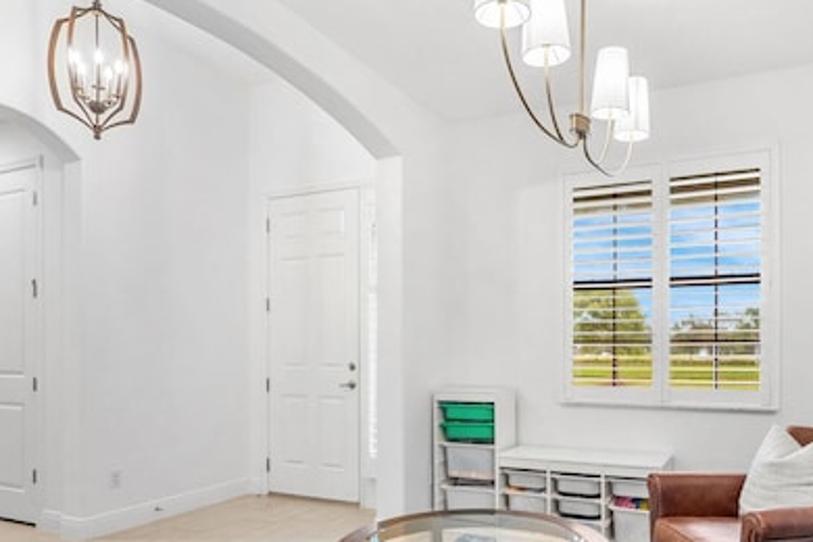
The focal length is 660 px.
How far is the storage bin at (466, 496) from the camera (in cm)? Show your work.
Edge pixels: (444, 498), (496, 497)
Actual size ≈ 32.6 cm
Size in the image = √((496 − 444)² + (498 − 497)²) = 52 px
Distance = focal length × actual size / size in the image = 660 × 32.6 / 52 = 413.8 cm
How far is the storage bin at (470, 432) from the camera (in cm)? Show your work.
Edge pixels: (441, 432), (494, 433)
Actual size ≈ 33.6 cm
Size in the image = √((494 − 441)² + (433 − 432)²) = 53 px
Distance = focal length × actual size / size in the image = 660 × 33.6 / 53 = 418.4 cm
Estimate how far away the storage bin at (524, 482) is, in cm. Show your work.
Edge pixels: (503, 478), (546, 482)
Actual size ≈ 25.8 cm
Size in the image = √((546 − 503)² + (482 − 478)²) = 43 px
Distance = focal length × actual size / size in the image = 660 × 25.8 / 43 = 396.0 cm
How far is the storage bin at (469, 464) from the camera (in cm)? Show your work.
Edge pixels: (445, 464), (494, 464)
Actual size ≈ 31.3 cm
Size in the image = 494 − 445 = 49 px
Distance = focal length × actual size / size in the image = 660 × 31.3 / 49 = 421.6 cm
